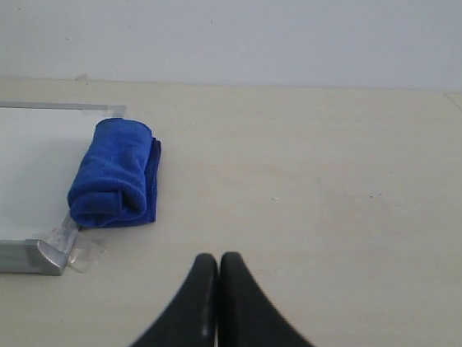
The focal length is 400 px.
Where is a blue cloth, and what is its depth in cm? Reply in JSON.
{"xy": [112, 194], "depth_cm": 36.6}
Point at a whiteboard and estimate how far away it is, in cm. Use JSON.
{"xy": [21, 153], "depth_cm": 48.1}
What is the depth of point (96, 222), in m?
0.376
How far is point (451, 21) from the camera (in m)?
0.596
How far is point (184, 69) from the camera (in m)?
0.641
